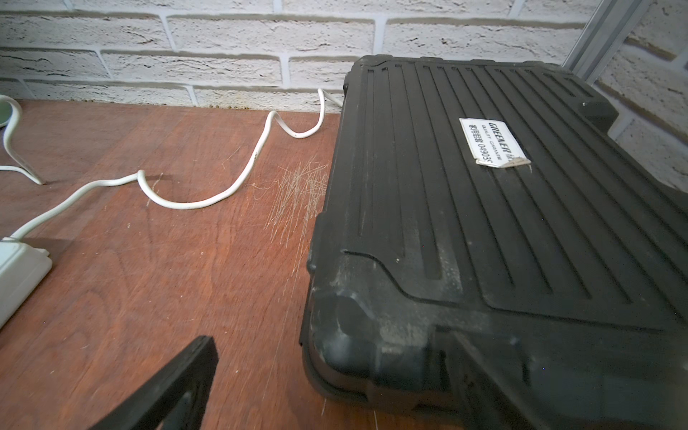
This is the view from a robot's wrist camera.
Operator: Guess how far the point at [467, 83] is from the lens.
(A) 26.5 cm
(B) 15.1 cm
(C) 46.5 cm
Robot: A
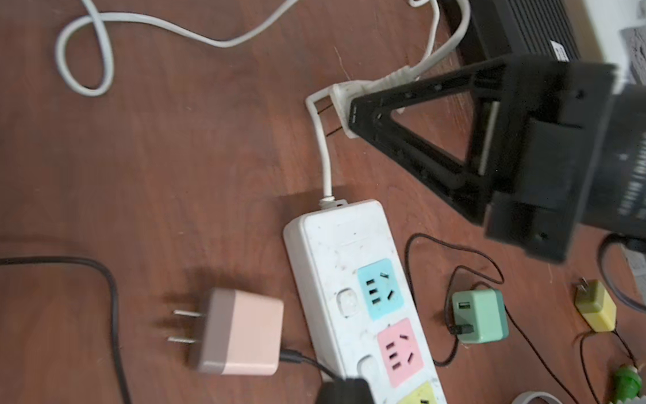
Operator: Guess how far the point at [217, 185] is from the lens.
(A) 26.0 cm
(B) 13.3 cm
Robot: A
